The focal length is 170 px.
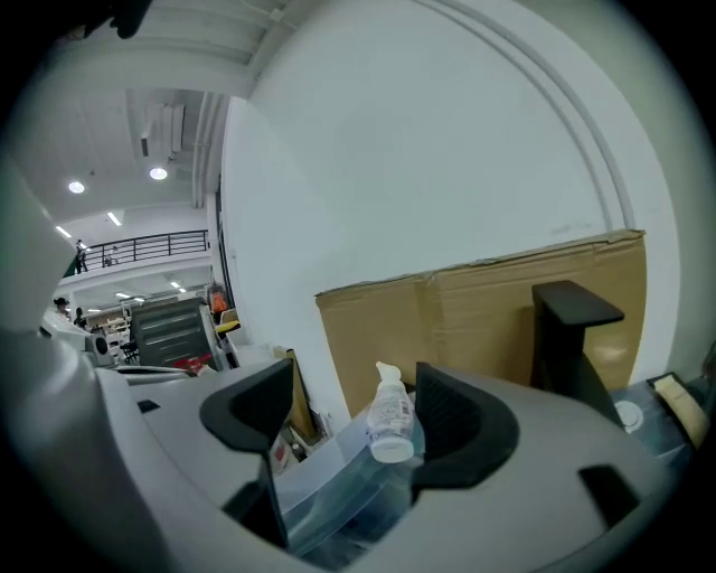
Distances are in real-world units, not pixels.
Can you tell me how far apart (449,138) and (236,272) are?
174.7 cm

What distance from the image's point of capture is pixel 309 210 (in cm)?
45.3

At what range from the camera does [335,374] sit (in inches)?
19.96

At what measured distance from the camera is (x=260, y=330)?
1.08 meters

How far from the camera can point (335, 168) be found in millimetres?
364

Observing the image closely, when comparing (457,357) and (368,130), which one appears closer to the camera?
(457,357)

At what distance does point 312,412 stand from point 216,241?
5.67 meters

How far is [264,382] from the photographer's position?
0.198 ft

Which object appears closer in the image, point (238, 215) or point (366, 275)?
point (366, 275)

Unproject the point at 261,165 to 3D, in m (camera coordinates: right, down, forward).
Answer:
(-0.473, -0.587, 0.681)

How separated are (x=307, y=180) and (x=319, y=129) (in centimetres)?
15.8

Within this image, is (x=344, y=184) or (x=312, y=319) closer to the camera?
(x=344, y=184)

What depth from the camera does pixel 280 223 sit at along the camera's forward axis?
1.931ft

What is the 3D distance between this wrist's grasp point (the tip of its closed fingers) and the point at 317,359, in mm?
534

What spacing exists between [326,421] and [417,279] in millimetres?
816

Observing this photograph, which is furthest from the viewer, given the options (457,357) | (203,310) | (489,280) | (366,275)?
(203,310)

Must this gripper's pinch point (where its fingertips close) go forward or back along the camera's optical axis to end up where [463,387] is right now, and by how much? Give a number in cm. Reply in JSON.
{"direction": "back", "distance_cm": 5.2}

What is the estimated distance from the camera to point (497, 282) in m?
0.17

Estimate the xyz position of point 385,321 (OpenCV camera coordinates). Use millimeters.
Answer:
(54, 72, 303)

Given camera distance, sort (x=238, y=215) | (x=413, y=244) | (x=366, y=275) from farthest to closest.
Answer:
1. (x=238, y=215)
2. (x=366, y=275)
3. (x=413, y=244)

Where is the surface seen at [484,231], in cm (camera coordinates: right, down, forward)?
(17.7, -7.1, 19.5)

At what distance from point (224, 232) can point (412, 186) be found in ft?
6.78

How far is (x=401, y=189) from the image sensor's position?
0.27 metres

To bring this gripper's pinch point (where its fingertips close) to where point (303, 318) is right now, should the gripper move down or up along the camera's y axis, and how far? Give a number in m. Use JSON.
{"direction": "down", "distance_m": 0.073}

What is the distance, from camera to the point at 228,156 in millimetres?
1321

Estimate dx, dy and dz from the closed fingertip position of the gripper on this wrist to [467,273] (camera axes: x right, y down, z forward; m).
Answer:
(0.151, -0.065, 0.090)

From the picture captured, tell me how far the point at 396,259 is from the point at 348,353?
0.26 m
